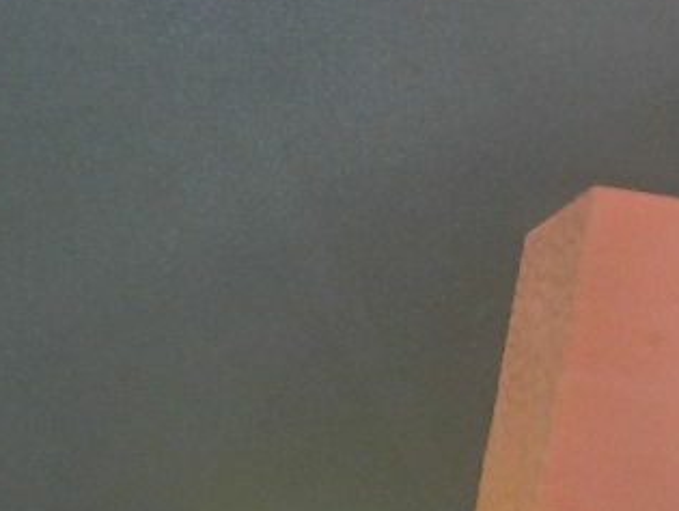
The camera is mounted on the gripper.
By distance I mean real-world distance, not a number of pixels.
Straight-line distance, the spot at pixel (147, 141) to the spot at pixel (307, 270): 0.05 metres.
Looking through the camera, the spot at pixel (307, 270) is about 0.22 metres away.
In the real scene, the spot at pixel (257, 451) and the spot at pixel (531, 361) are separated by 0.06 metres, point to point.
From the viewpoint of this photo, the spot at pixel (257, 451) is 0.21 metres away.
